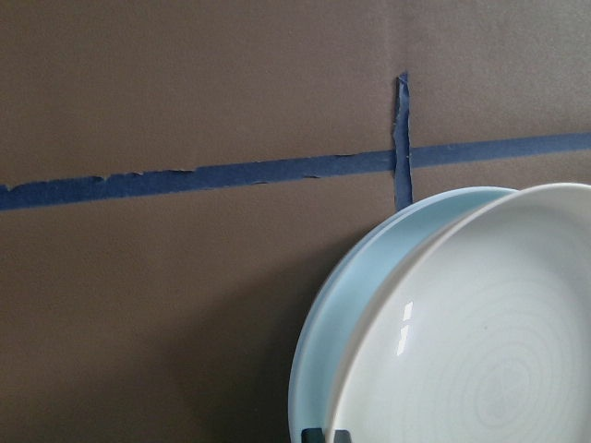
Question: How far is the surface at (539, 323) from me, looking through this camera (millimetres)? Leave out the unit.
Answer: 196

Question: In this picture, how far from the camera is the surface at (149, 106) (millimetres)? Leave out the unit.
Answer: 175

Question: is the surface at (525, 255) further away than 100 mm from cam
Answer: yes

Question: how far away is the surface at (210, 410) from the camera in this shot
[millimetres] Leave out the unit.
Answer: 196

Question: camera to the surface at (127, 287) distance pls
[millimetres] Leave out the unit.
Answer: 180

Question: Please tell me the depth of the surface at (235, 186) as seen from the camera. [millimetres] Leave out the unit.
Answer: 188

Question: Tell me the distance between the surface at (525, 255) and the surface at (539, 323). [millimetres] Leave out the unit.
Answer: 35

